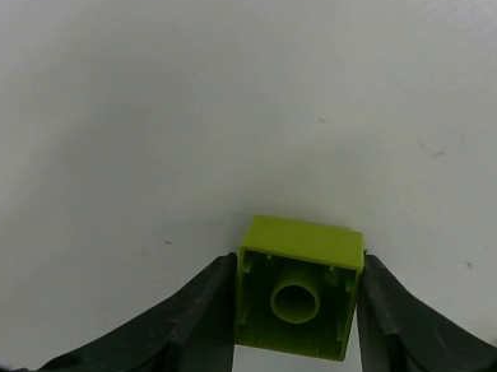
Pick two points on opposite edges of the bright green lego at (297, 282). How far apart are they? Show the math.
True size ≈ 3.8 cm
Endpoints: (287, 352), (307, 223)
Size in pixels = √((307 − 287)² + (352 − 223)²) = 131 px
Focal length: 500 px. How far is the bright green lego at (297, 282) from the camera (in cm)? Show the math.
Depth = focal length × true size ÷ size in pixels = 500 × 3.8 ÷ 131 = 14.5 cm
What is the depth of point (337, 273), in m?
0.138
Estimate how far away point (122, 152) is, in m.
0.139
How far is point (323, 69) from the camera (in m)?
0.128
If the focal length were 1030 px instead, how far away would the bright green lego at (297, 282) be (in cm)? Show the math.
Depth = focal length × true size ÷ size in pixels = 1030 × 3.8 ÷ 131 = 29.9 cm
